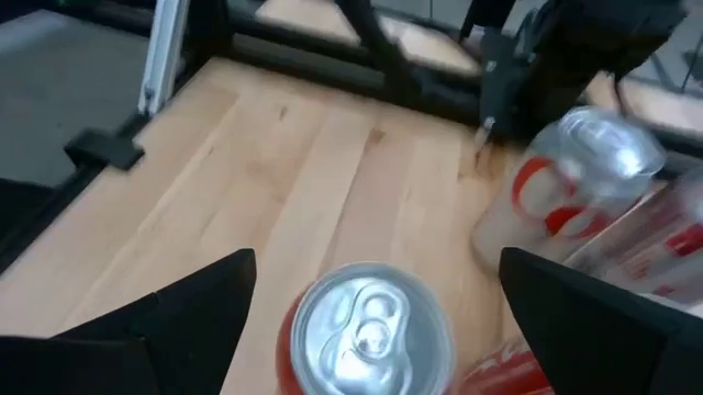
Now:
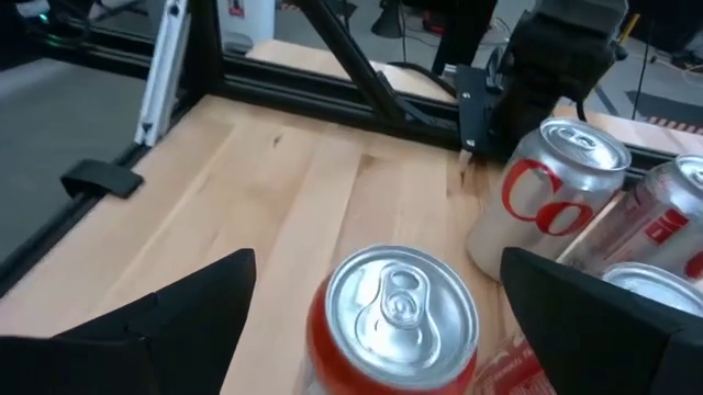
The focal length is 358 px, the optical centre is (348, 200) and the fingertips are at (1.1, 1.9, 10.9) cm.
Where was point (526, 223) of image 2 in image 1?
[536, 223]
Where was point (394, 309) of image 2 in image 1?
[364, 338]
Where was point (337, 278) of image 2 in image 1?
[310, 299]
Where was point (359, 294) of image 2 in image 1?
[331, 319]
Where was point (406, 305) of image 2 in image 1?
[379, 334]
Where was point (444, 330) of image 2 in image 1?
[417, 360]
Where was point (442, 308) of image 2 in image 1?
[417, 336]
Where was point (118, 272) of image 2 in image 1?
[115, 249]
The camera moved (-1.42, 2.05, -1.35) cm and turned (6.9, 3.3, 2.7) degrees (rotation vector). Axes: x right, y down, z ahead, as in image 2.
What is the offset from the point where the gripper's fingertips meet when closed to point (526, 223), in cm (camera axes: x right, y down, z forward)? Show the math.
Match in image 1: (536, 223)
Lens distortion: small
Corrected for the turn = (536, 223) rotated by (-6.9, -3.3, -2.7) degrees = (515, 257)
Disparity in y = 257 - 223 = 34 px
Pixels from centre = 257 - 200 = 57 px
Depth = (focal length × move down - pixels from centre × move ahead) / disparity = (358 × 2.05 - 57 × (-1.35)) / 34 = (733.9 - (-76.95)) / 34 = 810.85 / 34 = 23.8 cm
Right of the camera = (x - centre x) × depth / focal length = (526 - 348) × 23.8 / 358 = 11.8 cm
Down from the camera = (y - centre y) × depth / focal length = (223 - 200) × 23.8 / 358 = 1.5 cm
Offset = (right, down, depth) - fingertips = (11.8, 1.5, 23.8) - (1.1, 1.9, 10.9) = (10.7, -0.4, 12.9) cm
Between the fingers? no
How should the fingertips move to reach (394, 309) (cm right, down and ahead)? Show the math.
Match in image 1: (364, 338)
Lens distortion: small
Corrected for the turn = (364, 338) rotated by (-6.9, -3.3, -2.7) degrees = (352, 389)
Disparity in y = 389 - 309 = 80 px
Pixels from centre = 389 - 200 = 189 px
Depth = (focal length × move down - pixels from centre × move ahead) / disparity = (358 × 2.05 - 189 × (-1.35)) / 80 = (733.9 - (-255.15)) / 80 = 989.05 / 80 = 12.4 cm
Right of the camera = (x - centre x) × depth / focal length = (394 - 348) × 12.4 / 358 = 1.6 cm
Down from the camera = (y - centre y) × depth / focal length = (309 - 200) × 12.4 / 358 = 3.8 cm
Offset = (right, down, depth) - fingertips = (1.6, 3.8, 12.4) - (1.1, 1.9, 10.9) = (0.5, 1.9, 1.5) cm
Between the fingers? no
